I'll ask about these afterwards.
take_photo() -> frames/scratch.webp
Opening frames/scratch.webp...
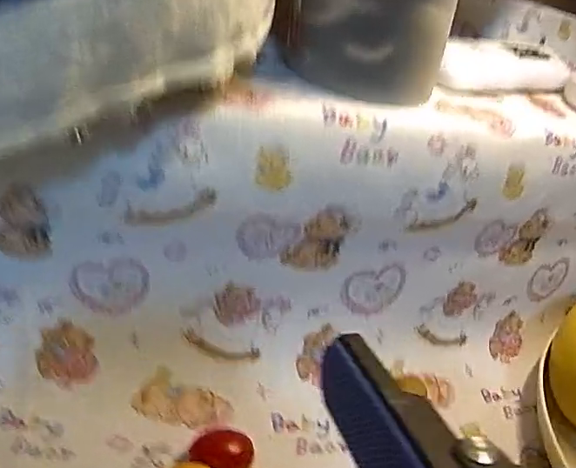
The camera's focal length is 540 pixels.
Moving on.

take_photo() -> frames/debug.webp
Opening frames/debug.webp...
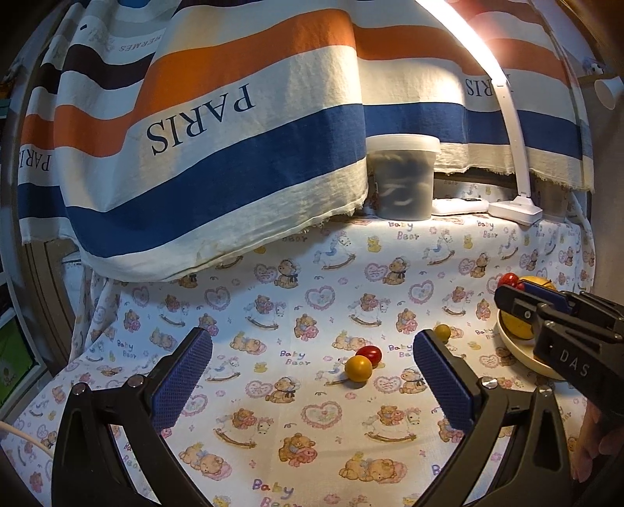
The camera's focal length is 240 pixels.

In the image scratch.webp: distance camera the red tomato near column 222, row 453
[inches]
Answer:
8.6
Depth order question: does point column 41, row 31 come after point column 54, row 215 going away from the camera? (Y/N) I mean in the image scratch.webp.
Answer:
N.
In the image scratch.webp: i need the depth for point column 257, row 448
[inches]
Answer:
9.6
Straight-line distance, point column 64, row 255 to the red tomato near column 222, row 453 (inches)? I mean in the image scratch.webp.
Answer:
4.4
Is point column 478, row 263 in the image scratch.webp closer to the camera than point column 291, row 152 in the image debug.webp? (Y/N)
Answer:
N.
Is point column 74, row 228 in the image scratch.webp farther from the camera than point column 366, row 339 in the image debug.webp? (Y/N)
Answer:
N.
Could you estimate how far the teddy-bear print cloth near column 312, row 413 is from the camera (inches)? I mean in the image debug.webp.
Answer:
7.3
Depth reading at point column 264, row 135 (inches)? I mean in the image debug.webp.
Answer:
8.4
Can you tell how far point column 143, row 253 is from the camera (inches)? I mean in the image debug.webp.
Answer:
8.5
